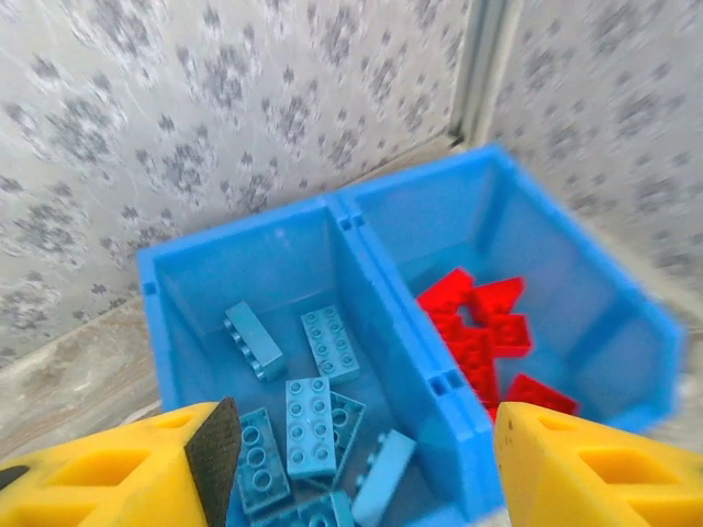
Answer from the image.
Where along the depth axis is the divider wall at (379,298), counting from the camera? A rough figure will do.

about 28 cm

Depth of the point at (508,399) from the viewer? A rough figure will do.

about 33 cm

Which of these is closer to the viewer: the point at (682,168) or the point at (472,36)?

the point at (682,168)

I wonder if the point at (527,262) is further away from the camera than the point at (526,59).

no

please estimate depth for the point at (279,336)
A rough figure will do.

about 38 cm

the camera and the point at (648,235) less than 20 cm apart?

no

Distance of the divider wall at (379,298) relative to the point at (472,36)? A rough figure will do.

about 38 cm

